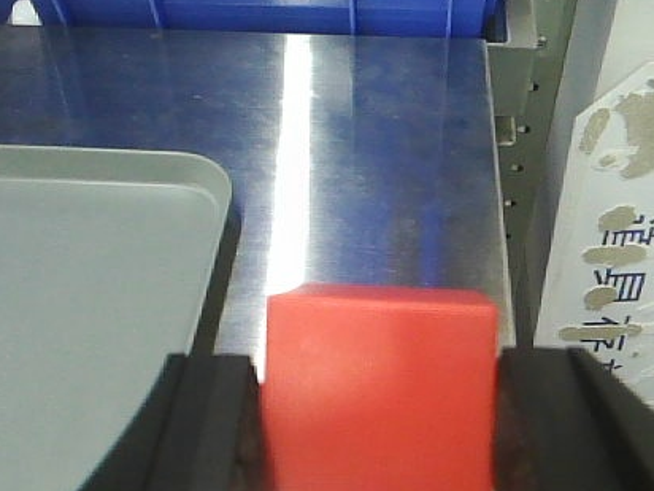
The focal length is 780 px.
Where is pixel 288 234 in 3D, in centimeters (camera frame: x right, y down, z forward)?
(-2.0, -0.6, 40.6)

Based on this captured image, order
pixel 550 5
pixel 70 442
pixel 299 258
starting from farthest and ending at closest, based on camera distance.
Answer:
pixel 550 5 > pixel 299 258 > pixel 70 442

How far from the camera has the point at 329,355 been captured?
11.0 cm

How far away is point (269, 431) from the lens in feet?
0.369

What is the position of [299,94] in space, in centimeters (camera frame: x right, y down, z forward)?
(-1.8, -9.5, 48.9)

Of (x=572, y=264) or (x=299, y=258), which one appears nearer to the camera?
(x=299, y=258)

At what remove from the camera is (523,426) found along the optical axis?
3.90 inches

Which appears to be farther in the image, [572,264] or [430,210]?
[572,264]

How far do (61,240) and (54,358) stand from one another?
2.79 inches

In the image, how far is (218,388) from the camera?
105mm

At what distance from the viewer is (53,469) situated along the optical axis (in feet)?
1.035

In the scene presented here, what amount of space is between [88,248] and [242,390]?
0.308 meters

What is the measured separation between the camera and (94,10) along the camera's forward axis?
548 millimetres

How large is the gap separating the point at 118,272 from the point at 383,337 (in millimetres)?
293

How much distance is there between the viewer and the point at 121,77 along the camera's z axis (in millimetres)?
509

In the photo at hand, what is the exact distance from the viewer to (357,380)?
110 millimetres

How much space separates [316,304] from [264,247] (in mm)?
292

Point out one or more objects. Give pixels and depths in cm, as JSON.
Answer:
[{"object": "red block", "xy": [378, 426], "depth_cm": 11.0}]
